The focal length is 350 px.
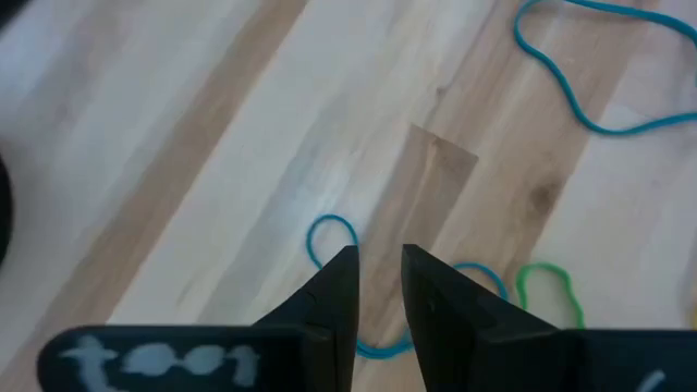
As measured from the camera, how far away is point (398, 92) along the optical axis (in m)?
0.195

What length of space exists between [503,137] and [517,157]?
0.041 ft

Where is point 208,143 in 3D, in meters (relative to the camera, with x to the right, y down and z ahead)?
(-0.081, -0.032, 0.202)

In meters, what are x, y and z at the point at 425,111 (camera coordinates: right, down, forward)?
(0.040, -0.048, 0.191)

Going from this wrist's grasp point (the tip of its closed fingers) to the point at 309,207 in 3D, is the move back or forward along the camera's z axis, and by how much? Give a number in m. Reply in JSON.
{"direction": "forward", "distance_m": 0.080}

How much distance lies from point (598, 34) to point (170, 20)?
9.80 inches

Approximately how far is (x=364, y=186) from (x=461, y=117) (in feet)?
0.210

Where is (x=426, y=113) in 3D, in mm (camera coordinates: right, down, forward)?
(41, -46, 191)

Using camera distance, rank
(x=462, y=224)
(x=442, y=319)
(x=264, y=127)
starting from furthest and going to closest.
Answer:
(x=264, y=127)
(x=462, y=224)
(x=442, y=319)

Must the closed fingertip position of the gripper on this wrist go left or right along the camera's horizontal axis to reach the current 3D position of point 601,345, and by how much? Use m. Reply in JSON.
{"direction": "right", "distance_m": 0.016}

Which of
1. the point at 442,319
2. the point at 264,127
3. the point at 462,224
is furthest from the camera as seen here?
the point at 264,127

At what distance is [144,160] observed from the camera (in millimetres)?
204

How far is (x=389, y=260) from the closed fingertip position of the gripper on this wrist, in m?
0.072

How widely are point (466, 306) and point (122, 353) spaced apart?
5.6 centimetres

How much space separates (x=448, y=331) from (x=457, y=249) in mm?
113

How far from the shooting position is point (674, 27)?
0.603 feet

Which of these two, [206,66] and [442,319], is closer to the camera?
[442,319]

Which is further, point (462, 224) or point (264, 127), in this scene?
point (264, 127)

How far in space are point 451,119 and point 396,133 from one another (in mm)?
30

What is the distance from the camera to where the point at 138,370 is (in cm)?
3.6

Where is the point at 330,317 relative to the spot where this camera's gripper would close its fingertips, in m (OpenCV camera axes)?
(-0.014, 0.002, -0.046)

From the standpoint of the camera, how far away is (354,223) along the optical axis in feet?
0.608

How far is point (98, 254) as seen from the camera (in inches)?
7.79

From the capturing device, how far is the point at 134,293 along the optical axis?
0.629 feet

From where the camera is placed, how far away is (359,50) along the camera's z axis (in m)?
0.201

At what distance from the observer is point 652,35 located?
0.185 m

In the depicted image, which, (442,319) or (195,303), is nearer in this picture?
(442,319)
